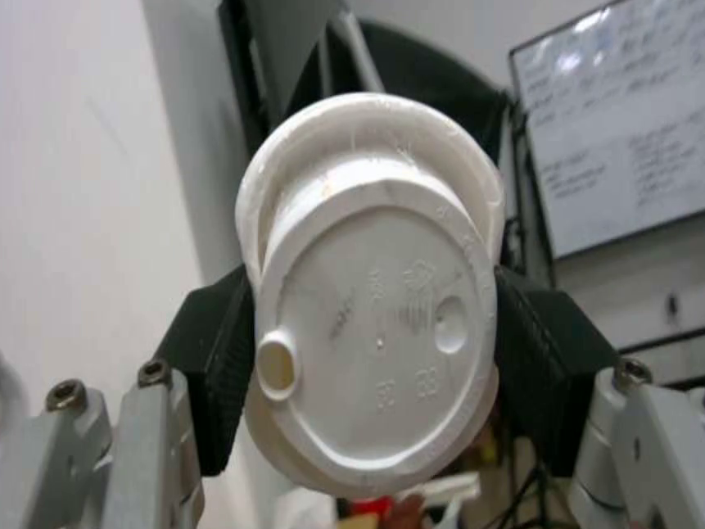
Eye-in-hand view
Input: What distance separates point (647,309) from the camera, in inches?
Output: 89.9 inches
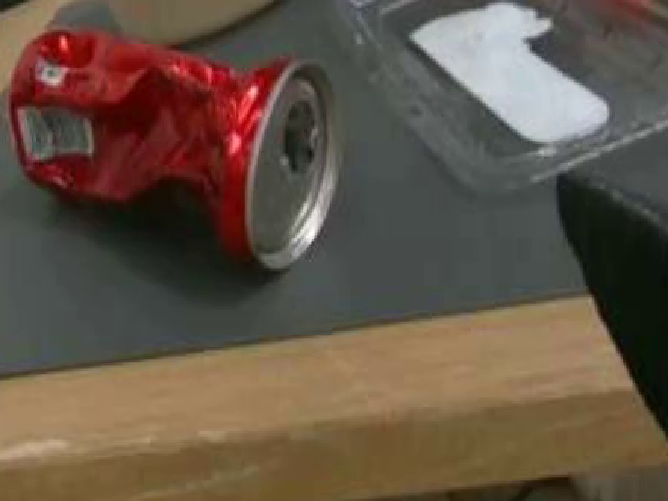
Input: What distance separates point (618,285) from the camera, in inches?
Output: 4.4 inches
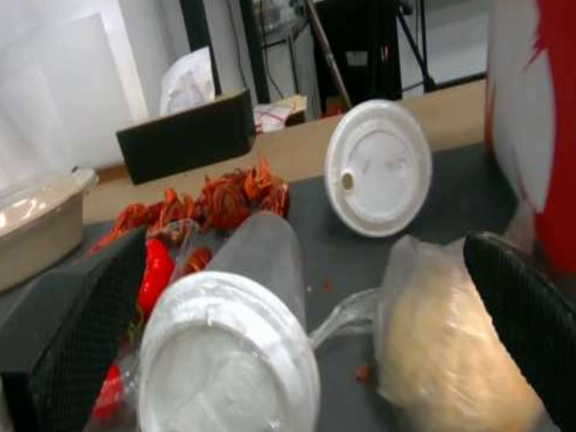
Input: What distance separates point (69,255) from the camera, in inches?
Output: 20.4 inches
